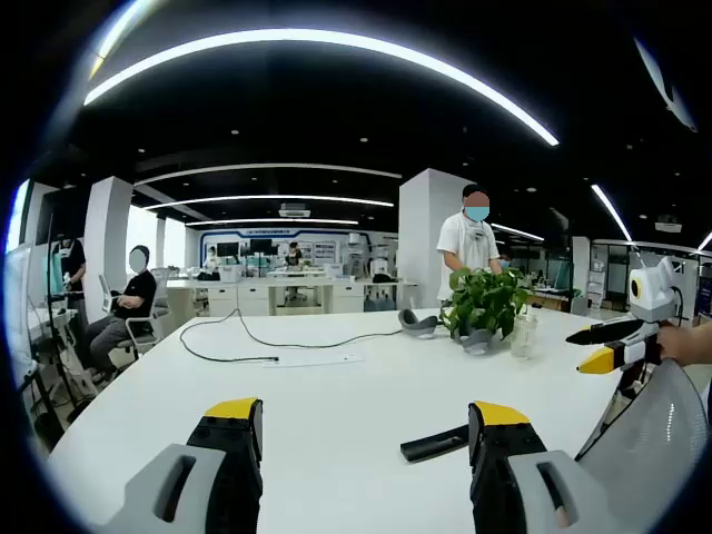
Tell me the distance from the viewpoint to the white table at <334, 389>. approx. 47.8 centimetres
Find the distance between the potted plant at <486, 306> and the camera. approx. 73.9 centimetres
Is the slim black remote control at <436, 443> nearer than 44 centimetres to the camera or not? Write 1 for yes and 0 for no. 1
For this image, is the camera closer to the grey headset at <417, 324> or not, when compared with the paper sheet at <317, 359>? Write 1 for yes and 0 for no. 0
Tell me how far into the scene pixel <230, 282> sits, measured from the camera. approx. 228.5 centimetres
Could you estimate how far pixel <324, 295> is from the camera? approx. 283.7 centimetres
